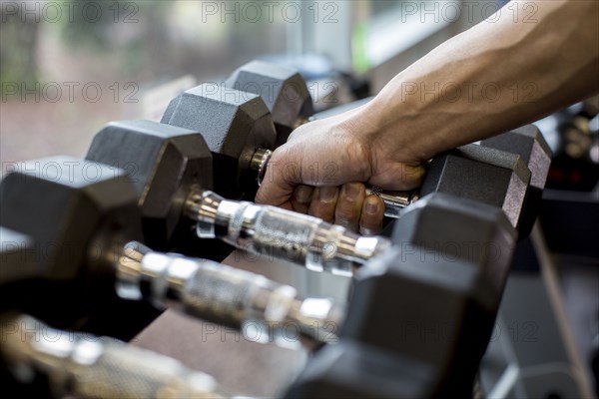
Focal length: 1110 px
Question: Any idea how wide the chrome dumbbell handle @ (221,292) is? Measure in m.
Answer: 0.032 m.

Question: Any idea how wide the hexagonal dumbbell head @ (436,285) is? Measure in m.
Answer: 0.091 m.

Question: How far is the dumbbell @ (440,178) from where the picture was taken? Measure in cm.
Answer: 77.2 cm.

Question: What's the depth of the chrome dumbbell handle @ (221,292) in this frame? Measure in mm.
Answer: 634 mm.

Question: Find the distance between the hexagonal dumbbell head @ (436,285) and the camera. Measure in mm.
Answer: 593 mm.

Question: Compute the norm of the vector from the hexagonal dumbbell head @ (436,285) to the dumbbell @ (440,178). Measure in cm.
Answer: 19.1 cm.

